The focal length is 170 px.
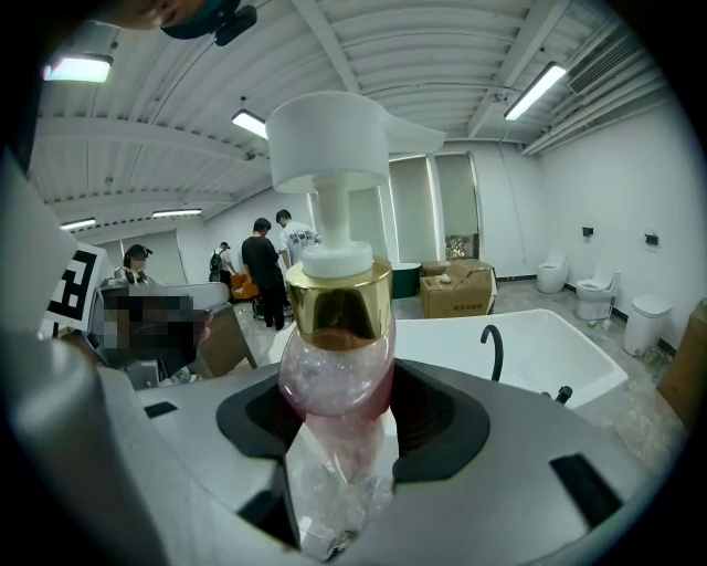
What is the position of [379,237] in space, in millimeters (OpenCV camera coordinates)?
(408, -791, 2964)

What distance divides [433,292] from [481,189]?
2.16m

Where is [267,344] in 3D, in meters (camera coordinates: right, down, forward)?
(-1.061, 0.760, 1.778)

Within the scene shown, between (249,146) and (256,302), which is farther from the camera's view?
(256,302)

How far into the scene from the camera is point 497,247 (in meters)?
2.37

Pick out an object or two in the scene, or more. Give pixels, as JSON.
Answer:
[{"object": "clear pink pump bottle", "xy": [333, 376]}]

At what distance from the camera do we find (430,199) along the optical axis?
2545mm

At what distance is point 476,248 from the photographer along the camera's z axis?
260.7cm

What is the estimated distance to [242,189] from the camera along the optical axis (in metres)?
3.04

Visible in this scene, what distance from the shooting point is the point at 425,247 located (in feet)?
9.16

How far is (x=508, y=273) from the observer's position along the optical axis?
2409 millimetres

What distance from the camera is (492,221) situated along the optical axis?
2292 mm

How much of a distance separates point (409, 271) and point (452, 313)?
921 millimetres

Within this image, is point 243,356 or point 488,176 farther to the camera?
point 488,176

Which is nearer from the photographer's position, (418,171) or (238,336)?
(238,336)

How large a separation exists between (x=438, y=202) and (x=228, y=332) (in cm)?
325.6

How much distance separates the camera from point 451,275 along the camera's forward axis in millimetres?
1792

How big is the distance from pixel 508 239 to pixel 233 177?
5.05m
